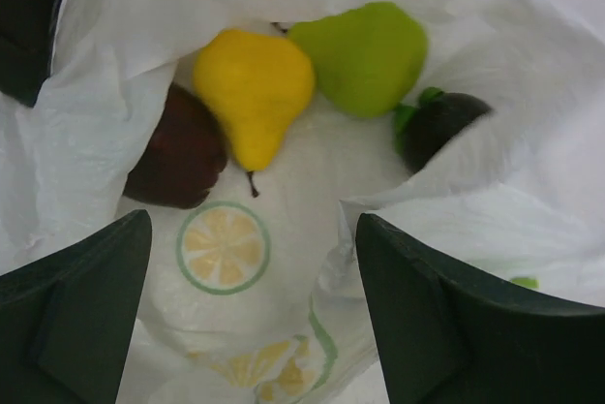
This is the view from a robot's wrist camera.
Q1. In a list sorted by increasing x-coordinate, would an object exactly at the image centre come before or after the dark purple fruit @ (439, 122)?
A1. before

Q2. To push the lemon-slice logo toward the green pear @ (362, 55), should I put my hand on the left or right side of the lemon-slice logo, as seen from the camera?
A2. left

Q3. If something is placed just left of the lemon-slice logo in the picture, is it on the side of the lemon-slice logo that faces the green pear @ (362, 55)?
A3. no

Q4. Hand placement for shoving the dark purple fruit @ (439, 122) away from the gripper: left or right side of it, from the camera's view?
A4. left

